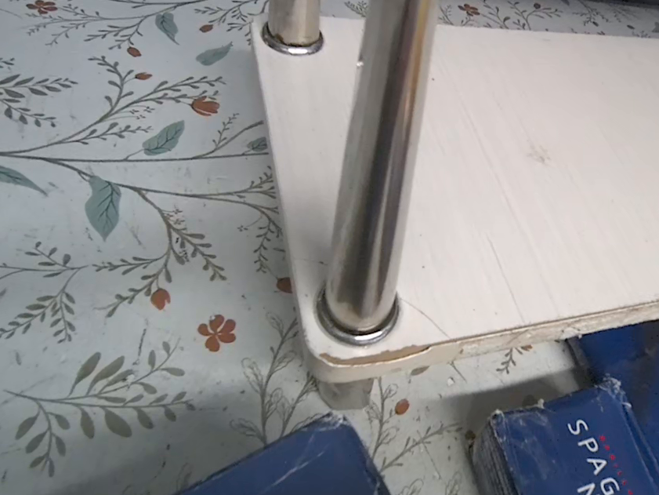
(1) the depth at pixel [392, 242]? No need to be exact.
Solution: Approx. 0.16 m
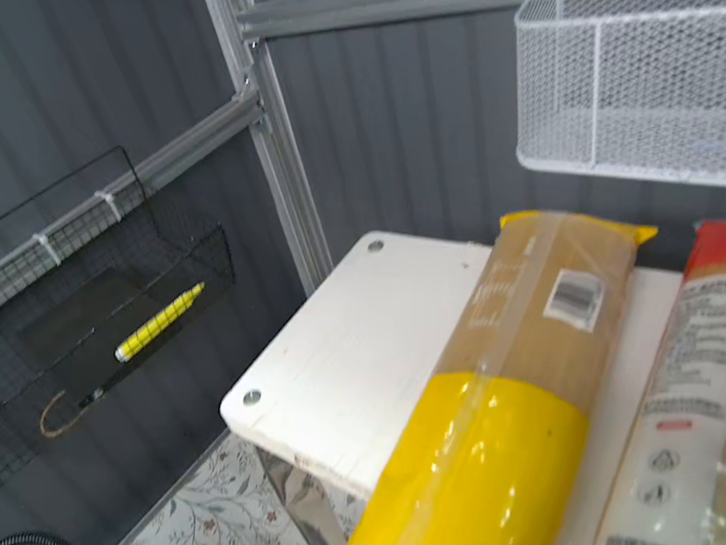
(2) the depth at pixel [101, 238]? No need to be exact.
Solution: Approx. 0.61 m
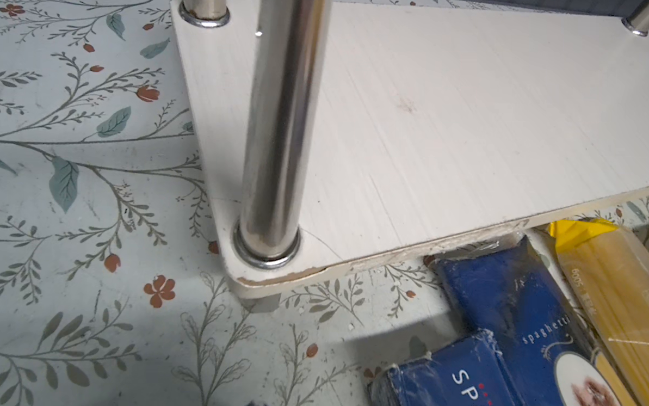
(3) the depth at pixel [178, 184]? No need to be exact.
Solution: Approx. 0.25 m
